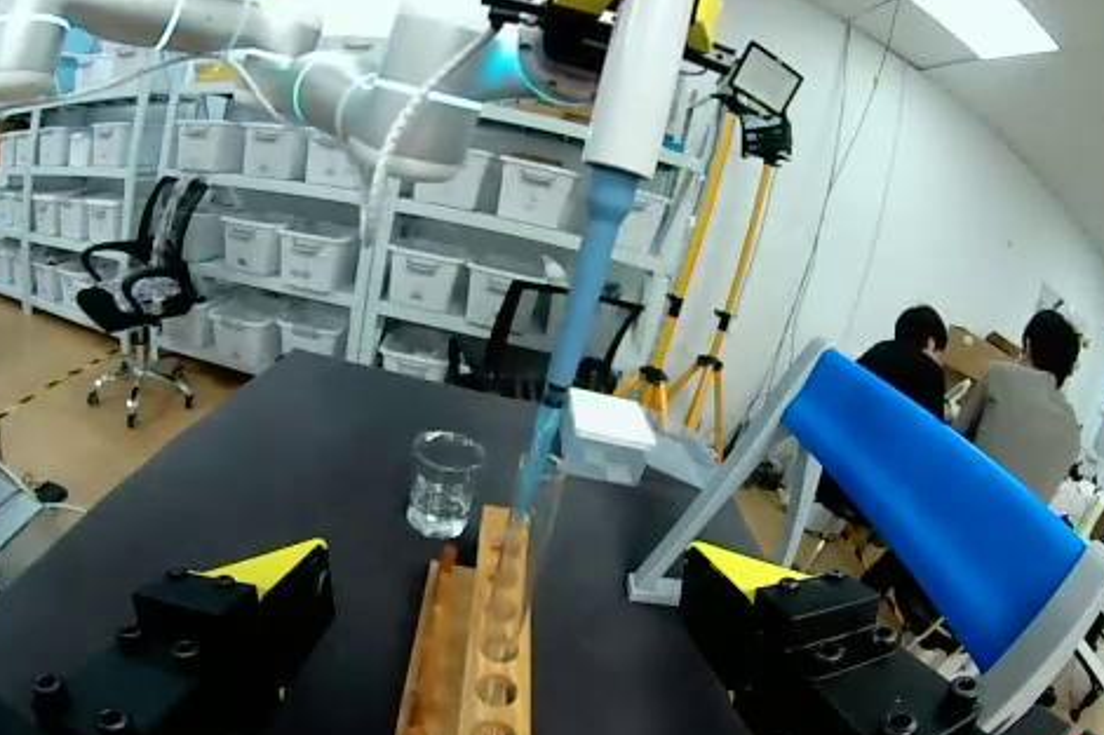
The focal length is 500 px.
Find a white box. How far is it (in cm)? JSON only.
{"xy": [534, 189], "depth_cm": 173.6}
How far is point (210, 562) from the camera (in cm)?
33.0
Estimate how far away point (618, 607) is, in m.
0.402
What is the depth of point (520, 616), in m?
0.229
